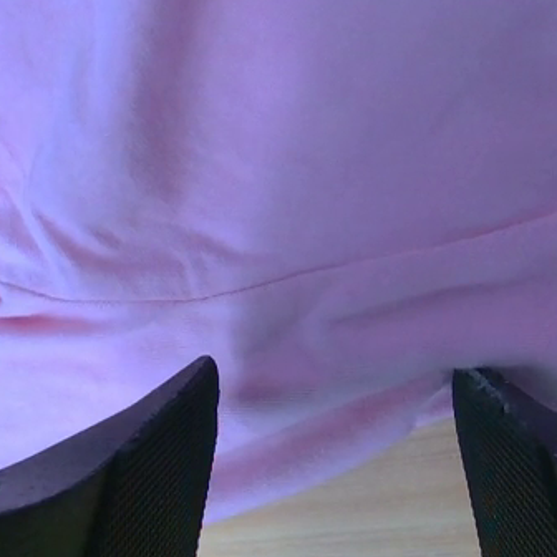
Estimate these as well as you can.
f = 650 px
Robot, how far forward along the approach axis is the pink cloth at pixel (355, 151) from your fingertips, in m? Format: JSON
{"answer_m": 0.025}
